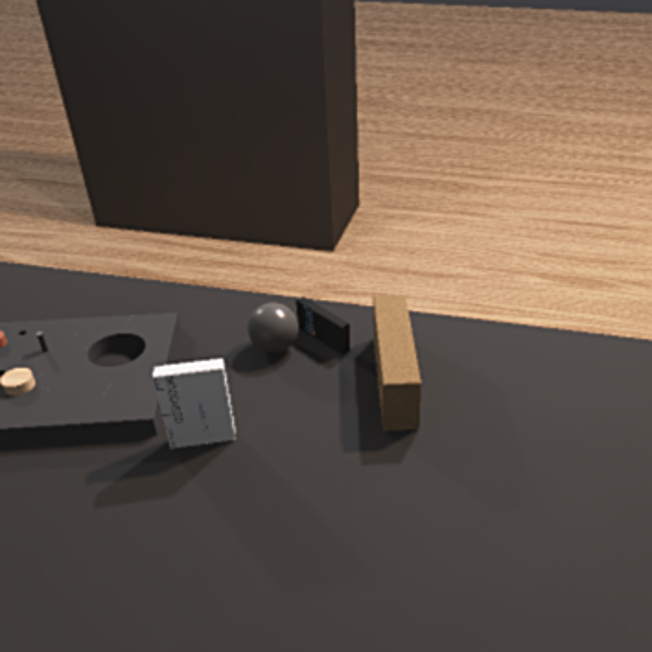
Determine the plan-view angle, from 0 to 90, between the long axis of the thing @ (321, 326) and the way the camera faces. ~39 degrees.
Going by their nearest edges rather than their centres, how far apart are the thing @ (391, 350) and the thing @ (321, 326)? ~20 mm.
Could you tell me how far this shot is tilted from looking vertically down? ~55 degrees.
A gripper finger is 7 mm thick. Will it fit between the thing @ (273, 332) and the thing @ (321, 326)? Yes.
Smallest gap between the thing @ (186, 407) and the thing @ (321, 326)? ~112 mm.
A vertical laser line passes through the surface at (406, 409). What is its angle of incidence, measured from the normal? ~90 degrees.
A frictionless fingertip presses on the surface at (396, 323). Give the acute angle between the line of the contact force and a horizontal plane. ~90 degrees.
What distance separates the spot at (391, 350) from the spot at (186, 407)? ~145 mm.
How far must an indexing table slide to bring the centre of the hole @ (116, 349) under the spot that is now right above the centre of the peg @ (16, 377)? ~73 mm.
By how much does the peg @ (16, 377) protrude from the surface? ~8 mm.
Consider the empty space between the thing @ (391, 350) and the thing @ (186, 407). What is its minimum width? ~103 mm.
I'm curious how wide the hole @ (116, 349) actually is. ~44 mm.
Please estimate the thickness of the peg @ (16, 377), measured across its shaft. ~21 mm.
